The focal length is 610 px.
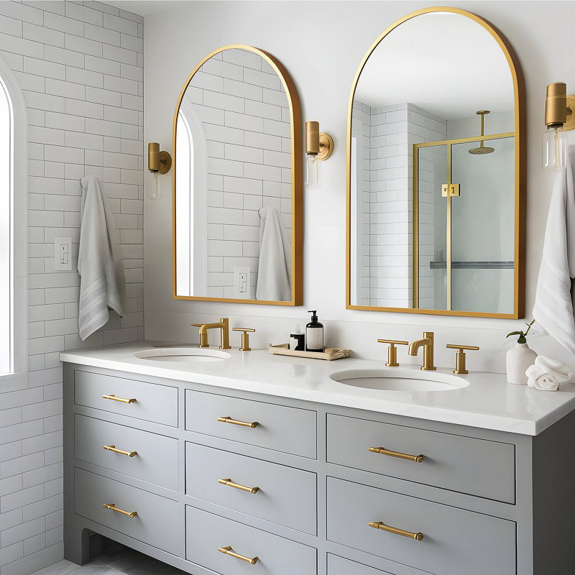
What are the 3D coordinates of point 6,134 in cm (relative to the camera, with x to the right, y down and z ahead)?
(-122, -67, 265)

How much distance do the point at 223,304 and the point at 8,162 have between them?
3.72 feet

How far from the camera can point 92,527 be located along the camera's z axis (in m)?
2.69

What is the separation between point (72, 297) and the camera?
290 cm

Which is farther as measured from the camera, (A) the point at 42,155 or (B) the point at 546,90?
(A) the point at 42,155

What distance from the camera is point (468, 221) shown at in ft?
7.22

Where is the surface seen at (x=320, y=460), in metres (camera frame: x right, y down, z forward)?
(0.11, 0.54, 1.92)

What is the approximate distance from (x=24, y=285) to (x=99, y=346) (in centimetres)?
49

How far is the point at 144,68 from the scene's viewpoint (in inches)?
127

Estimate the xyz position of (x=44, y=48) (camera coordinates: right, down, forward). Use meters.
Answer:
(-1.10, -1.08, 2.77)

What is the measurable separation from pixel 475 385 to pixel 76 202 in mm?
2000

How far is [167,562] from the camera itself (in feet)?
7.81

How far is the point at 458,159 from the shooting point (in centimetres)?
221

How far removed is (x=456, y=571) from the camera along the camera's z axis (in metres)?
1.67

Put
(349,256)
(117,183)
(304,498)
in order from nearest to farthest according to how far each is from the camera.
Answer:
1. (304,498)
2. (349,256)
3. (117,183)

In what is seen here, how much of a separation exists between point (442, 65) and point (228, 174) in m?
1.08

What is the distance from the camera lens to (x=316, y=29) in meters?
2.59

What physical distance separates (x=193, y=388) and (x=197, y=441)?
7.7 inches

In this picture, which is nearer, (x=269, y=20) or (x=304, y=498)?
(x=304, y=498)

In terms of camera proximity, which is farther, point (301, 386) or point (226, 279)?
point (226, 279)

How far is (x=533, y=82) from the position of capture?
6.86ft

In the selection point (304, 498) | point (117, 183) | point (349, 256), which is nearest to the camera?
point (304, 498)

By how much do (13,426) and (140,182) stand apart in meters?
1.35
